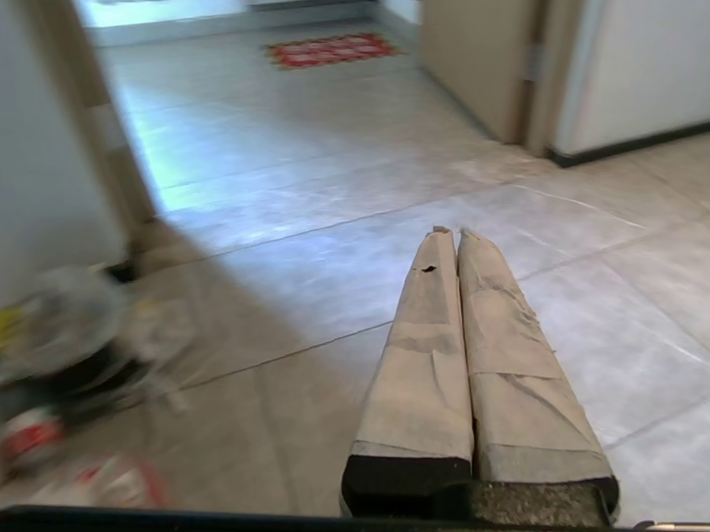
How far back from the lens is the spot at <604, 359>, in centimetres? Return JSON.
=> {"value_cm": 92.5}
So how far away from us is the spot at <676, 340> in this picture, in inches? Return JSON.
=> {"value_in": 37.3}
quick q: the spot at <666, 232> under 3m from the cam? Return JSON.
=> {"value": true}
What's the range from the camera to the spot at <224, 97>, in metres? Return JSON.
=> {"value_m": 2.057}
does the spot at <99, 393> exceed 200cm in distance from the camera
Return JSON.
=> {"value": false}
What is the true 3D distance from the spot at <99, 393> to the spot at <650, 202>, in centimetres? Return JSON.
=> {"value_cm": 139.3}
